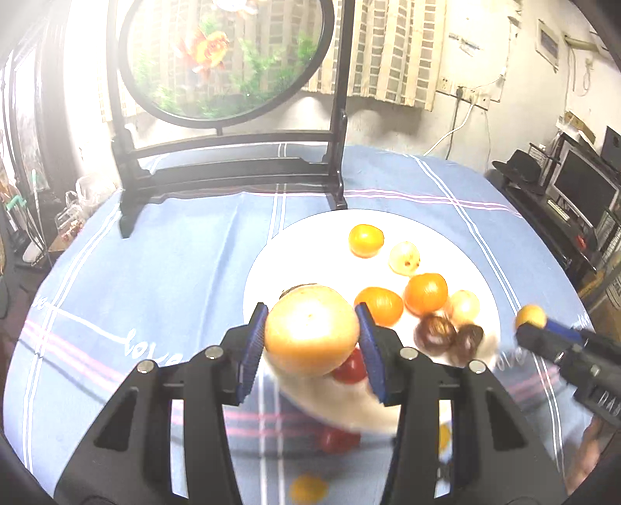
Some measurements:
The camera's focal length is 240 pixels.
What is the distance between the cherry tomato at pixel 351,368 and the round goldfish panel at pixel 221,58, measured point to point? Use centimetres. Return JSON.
{"value_cm": 37.1}
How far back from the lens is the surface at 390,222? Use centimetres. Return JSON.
{"value_cm": 29.5}
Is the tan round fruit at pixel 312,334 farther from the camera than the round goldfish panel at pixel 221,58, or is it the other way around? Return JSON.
{"value": "round goldfish panel"}
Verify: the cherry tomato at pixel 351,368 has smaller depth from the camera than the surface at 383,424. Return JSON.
{"value": false}
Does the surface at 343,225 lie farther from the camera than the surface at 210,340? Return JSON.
{"value": true}
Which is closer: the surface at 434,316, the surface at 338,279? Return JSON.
{"value": "surface at 434,316"}
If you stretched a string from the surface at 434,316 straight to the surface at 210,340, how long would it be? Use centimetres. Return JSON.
{"value_cm": 20.9}
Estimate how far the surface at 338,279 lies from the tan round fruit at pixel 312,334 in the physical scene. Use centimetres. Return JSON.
{"value_cm": 16.3}
